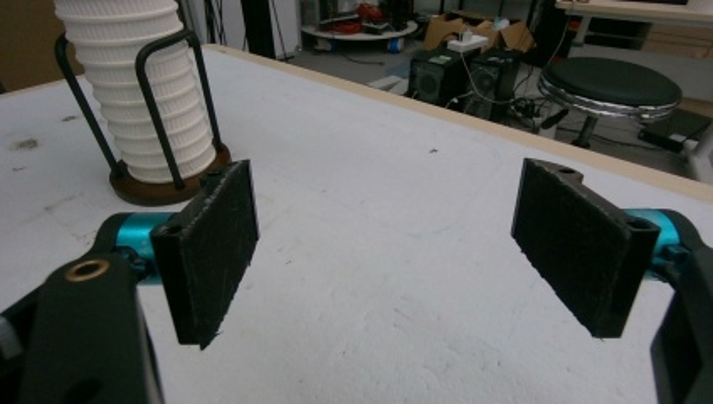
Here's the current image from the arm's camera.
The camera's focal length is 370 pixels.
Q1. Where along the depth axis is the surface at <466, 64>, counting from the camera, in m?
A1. 1.664 m

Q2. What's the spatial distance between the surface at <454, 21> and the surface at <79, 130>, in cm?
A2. 259.5 cm

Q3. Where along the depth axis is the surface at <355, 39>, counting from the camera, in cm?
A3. 277.1 cm

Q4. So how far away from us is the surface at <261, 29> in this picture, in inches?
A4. 54.2 in

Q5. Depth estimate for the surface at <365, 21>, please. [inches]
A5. 112.2 in

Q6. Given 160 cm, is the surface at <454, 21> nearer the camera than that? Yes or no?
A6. no

